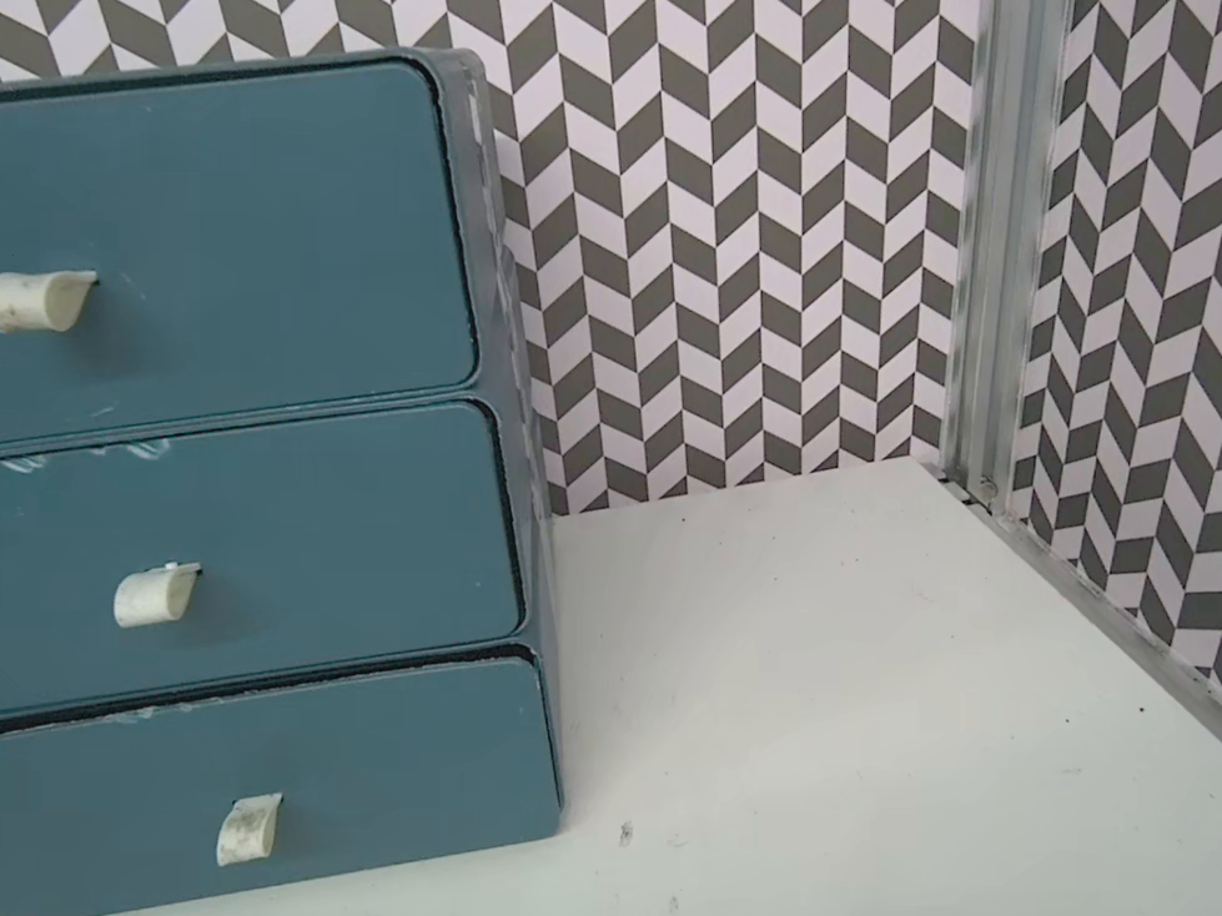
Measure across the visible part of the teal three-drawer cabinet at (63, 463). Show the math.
Physical size ≈ 22.5 cm
Endpoints: (8, 86), (128, 907)
Size in pixels = √((128 - 8)² + (907 - 86)²) = 830 px
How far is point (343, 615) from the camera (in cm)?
22.8
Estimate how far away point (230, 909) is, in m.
0.274
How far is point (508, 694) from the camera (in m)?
0.253
